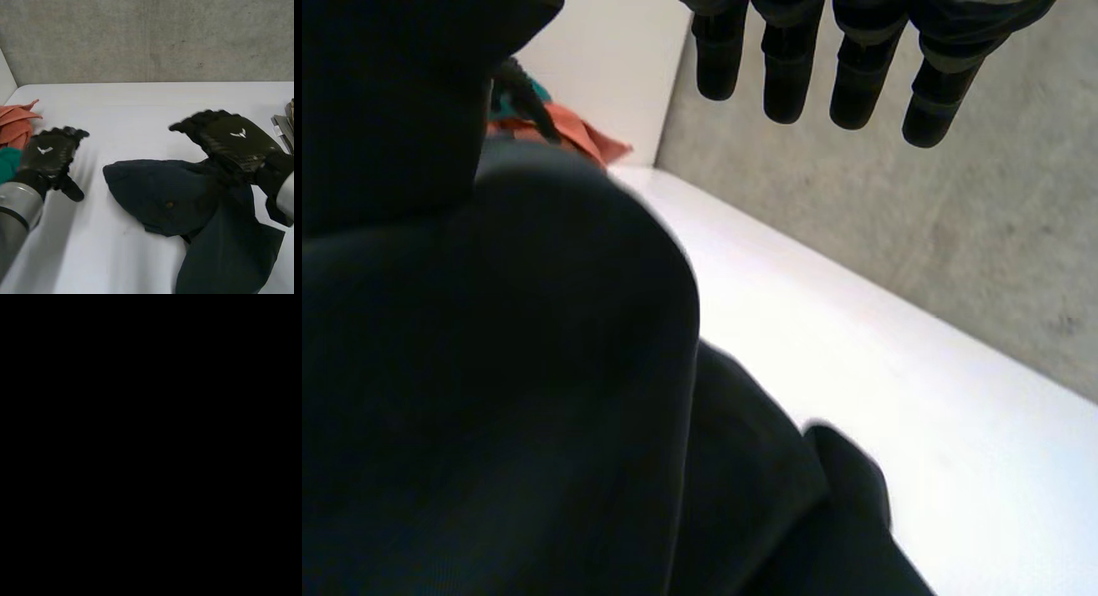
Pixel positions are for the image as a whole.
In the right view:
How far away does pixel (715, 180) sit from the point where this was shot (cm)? 96.6 centimeters.
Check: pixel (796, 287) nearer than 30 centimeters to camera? No.
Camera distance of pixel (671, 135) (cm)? 102.9 centimeters.
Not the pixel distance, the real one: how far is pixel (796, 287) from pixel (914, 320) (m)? 0.175 meters.
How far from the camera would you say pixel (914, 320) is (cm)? 67.6 centimeters.
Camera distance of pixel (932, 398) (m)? 0.493 meters.
